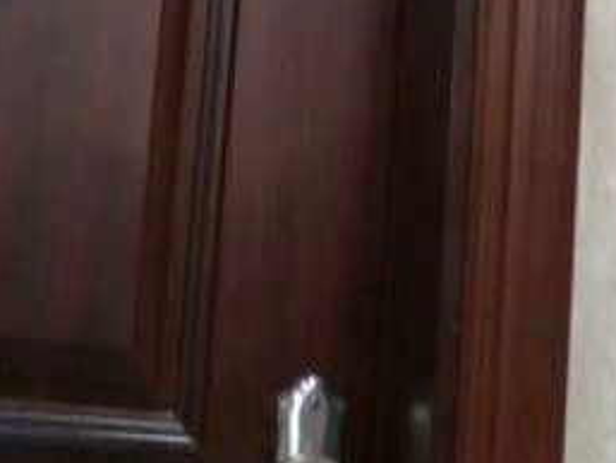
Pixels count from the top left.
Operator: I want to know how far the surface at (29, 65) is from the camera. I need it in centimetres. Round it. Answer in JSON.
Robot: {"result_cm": 49}
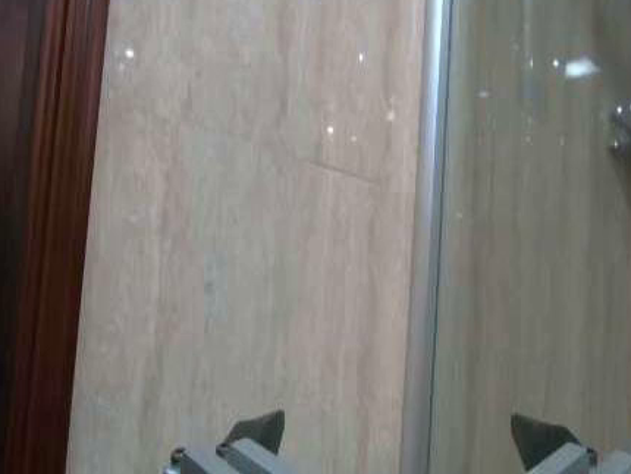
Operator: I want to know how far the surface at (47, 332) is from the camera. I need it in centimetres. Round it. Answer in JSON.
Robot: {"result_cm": 55}
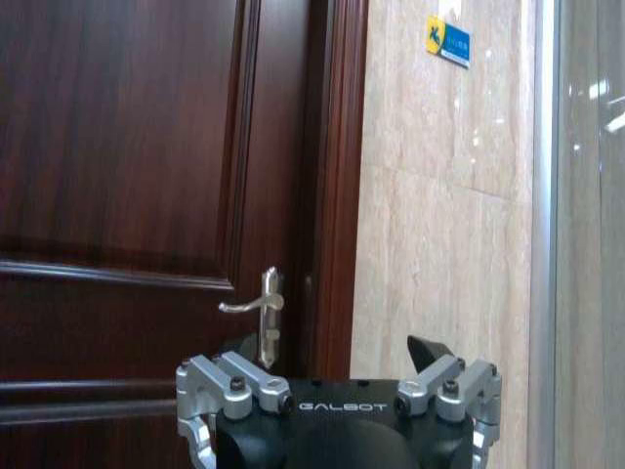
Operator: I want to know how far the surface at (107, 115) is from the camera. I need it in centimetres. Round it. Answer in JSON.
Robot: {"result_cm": 54}
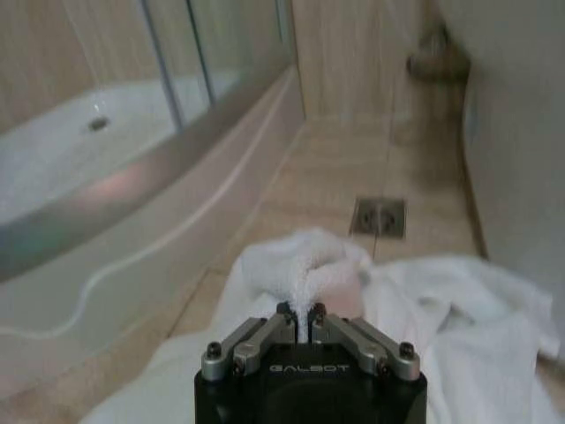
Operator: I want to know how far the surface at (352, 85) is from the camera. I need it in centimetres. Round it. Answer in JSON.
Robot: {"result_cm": 91}
